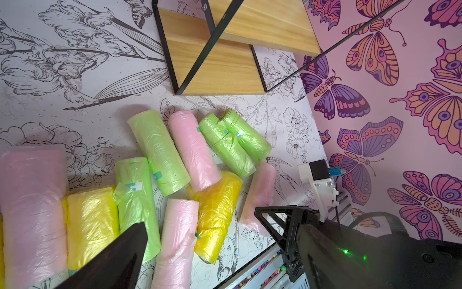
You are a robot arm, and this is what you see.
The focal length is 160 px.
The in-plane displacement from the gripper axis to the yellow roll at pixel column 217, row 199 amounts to 0.4 inches left and 5.1 inches down.
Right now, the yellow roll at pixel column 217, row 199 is 7.9 inches from the gripper tips.
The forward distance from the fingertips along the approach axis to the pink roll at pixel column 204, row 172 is 6.8 inches.
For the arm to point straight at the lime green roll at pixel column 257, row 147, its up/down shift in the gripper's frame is 3.6 inches down.
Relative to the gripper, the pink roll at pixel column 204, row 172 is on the left.
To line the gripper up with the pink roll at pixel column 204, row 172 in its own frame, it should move 1.3 inches left and 3.5 inches down.
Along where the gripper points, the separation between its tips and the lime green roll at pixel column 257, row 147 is 10.5 inches.
